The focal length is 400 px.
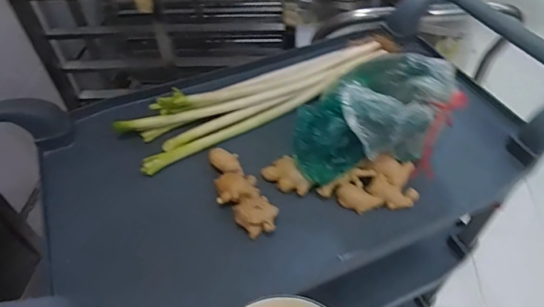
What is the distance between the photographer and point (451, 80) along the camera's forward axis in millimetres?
609

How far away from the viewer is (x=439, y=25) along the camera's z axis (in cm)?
217.0

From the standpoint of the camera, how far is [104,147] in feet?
2.403

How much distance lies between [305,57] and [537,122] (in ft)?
1.543

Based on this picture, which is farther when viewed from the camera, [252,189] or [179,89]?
[179,89]

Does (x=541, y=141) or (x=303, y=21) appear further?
(x=303, y=21)

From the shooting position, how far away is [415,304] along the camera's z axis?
1171mm

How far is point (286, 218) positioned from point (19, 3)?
0.735m

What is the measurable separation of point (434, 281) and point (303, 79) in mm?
559

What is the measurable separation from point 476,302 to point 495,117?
87.1 centimetres

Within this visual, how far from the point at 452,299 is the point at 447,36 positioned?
1445 mm

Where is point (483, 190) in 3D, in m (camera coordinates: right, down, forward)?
(0.391, 0.069, 0.742)

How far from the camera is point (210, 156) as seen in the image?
0.715 metres

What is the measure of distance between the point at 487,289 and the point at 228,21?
1.223m

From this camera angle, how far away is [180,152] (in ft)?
2.407

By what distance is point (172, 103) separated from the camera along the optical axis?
0.747m

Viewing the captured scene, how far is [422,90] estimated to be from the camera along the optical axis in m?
0.594

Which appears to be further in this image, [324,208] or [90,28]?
[90,28]

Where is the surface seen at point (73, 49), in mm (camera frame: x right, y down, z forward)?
(-774, -403, 1562)

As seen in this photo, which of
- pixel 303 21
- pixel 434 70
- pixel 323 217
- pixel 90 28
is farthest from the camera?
pixel 303 21

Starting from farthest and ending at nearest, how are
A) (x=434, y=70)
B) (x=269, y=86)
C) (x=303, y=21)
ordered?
(x=303, y=21) > (x=269, y=86) > (x=434, y=70)

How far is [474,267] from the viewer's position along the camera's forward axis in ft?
4.569

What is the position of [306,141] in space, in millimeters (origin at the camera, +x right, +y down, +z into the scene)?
(55, -19, 638)
